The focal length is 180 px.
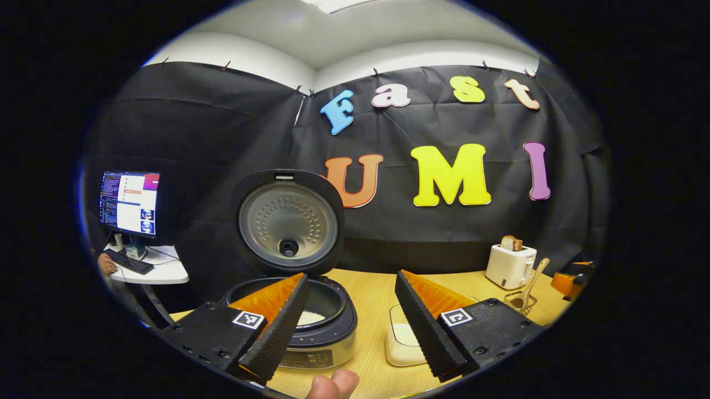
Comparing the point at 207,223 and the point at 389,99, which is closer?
the point at 207,223

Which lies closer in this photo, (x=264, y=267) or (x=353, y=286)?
(x=264, y=267)

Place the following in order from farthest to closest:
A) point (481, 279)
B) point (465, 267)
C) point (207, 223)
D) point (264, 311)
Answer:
1. point (207, 223)
2. point (465, 267)
3. point (481, 279)
4. point (264, 311)

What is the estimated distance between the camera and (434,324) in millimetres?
61

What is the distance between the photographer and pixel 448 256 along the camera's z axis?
25.34 inches

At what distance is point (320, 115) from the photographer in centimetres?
104.3

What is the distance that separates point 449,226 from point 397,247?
0.25 metres

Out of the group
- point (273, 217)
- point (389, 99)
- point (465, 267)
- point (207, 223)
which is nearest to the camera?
point (273, 217)

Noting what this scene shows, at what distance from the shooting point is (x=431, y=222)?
0.68 m

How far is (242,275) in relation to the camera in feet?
2.70

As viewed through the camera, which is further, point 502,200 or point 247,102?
point 247,102

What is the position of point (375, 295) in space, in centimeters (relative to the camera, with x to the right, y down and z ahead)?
(7.5, 36.6, 52.5)

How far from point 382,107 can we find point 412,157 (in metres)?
0.39

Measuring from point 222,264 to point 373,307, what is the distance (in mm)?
853

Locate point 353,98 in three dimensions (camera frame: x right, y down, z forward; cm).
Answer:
(0.1, -73.5, 93.1)

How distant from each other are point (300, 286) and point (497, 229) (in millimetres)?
762

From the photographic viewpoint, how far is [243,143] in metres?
0.82

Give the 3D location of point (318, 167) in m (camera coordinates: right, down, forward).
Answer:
(-0.206, -0.224, 0.995)

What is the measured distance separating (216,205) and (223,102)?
66.7cm

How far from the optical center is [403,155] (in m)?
0.76

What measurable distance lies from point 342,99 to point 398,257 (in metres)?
1.09

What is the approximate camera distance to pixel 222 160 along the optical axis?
0.74 meters

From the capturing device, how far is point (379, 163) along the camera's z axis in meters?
0.82
